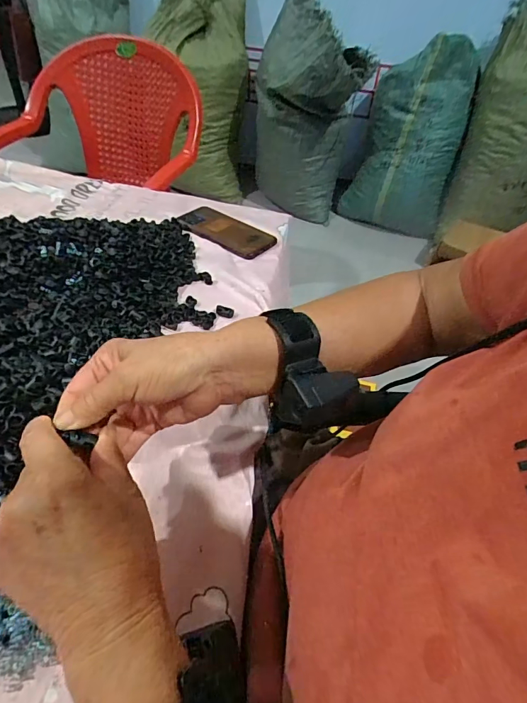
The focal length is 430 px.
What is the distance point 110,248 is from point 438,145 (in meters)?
1.479

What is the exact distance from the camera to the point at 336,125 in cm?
164.6

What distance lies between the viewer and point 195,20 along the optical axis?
1.731 meters

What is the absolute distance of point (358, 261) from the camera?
1676 mm

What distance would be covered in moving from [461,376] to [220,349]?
0.168 meters

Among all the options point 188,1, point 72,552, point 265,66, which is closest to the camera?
point 72,552

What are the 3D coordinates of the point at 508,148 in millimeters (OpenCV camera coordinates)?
(890, -738, 1548)

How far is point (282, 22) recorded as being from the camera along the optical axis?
147.6 cm

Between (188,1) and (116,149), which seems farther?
(188,1)

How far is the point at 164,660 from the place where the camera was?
0.668 feet

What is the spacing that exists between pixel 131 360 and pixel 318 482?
162mm

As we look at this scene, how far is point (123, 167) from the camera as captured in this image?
1.181 m

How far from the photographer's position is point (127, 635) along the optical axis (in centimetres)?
20.4

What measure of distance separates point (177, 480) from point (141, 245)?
34.8 centimetres

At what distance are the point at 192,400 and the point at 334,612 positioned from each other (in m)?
0.160

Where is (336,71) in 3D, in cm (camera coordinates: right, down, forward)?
(24.4, -93.2, 141.9)

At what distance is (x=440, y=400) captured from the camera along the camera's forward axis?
0.926 feet

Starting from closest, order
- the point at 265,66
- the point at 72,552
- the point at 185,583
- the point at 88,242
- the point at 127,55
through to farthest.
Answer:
the point at 72,552 → the point at 185,583 → the point at 88,242 → the point at 127,55 → the point at 265,66

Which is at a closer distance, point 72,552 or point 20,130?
point 72,552

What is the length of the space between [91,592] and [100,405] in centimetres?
11.2

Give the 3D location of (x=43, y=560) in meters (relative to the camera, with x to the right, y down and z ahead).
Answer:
(-0.112, 0.107, 0.217)

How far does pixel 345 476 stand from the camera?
0.993 ft

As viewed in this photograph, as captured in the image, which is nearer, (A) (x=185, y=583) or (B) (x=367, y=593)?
(B) (x=367, y=593)
